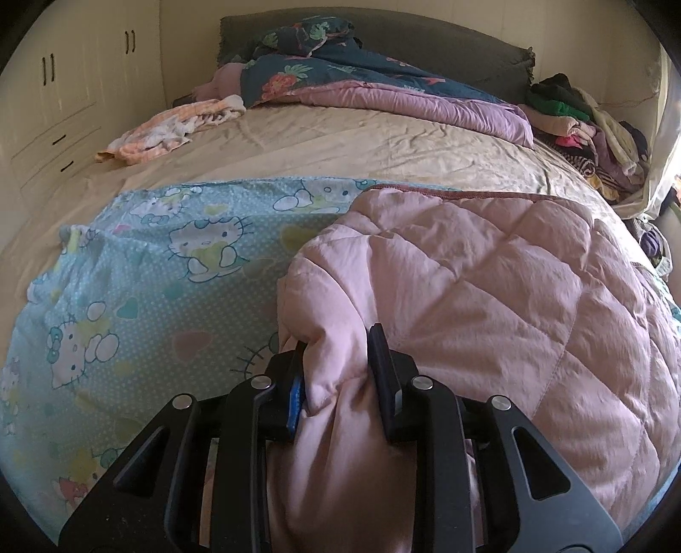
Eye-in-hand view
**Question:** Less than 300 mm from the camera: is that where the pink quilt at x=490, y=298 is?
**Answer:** yes

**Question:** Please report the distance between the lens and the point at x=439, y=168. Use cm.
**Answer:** 45

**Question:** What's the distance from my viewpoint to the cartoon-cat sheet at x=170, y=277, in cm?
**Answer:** 22

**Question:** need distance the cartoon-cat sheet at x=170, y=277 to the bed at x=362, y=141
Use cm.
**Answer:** 48

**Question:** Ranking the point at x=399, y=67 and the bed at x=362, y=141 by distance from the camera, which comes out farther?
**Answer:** point at x=399, y=67

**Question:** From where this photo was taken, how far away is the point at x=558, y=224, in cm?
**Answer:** 15

